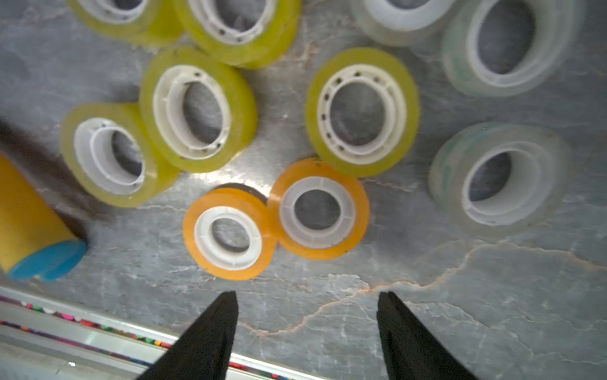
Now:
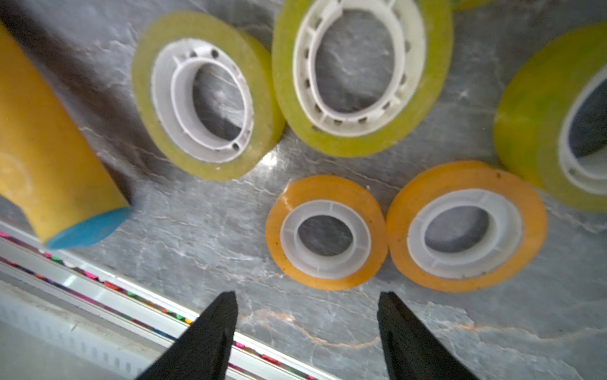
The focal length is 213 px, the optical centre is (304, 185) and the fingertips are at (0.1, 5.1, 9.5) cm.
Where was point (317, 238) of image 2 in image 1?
[230, 239]
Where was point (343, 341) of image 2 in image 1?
[280, 327]
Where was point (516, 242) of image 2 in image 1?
[354, 209]
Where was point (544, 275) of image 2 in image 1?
[396, 231]
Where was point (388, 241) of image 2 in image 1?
[274, 229]
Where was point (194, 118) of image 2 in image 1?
[116, 166]
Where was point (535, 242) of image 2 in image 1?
[364, 206]
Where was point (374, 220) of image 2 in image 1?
[257, 214]
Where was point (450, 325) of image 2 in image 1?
[353, 291]
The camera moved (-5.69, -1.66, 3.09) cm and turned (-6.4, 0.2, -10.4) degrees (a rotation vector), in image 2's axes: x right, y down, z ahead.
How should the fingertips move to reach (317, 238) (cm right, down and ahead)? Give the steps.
In image 1: (230, 239)
Lens distortion: small
Corrected for the turn = (230, 239) rotated by (6.4, -0.2, 10.4) degrees = (224, 201)
Parallax in x = 224 - 317 = -93 px
Pixels from centre = 224 - 304 = -80 px
Depth = (focal length * move right - pixels from centre * move ahead) / parallax = (213 * (-5.69) - (-80) * 3.09) / (-93) = (-1211.97 - (-247.2)) / (-93) = -964.77 / (-93) = 10.4 cm
Right of the camera: about 0.6 cm
Down from the camera: about 2.4 cm
Offset = (right, down, depth) - fingertips = (0.6, 2.4, 10.4) - (0.1, 5.1, 9.5) = (0.5, -2.7, 0.9) cm
Between the fingers? no
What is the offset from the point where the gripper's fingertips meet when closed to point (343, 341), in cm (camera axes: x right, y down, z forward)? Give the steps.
In image 1: (280, 327)
Lens distortion: small
Corrected for the turn = (280, 327) rotated by (6.4, -0.2, 10.4) degrees = (259, 289)
Parallax in x = 259 - 343 = -84 px
Pixels from centre = 259 - 304 = -45 px
Depth = (focal length * move right - pixels from centre * move ahead) / parallax = (213 * (-5.69) - (-45) * 3.09) / (-84) = (-1211.97 - (-139.05)) / (-84) = -1072.92 / (-84) = 12.8 cm
Right of the camera: about 2.3 cm
Down from the camera: about 8.8 cm
Offset = (right, down, depth) - fingertips = (2.3, 8.8, 12.8) - (0.1, 5.1, 9.5) = (2.2, 3.7, 3.3) cm
Between the fingers? no
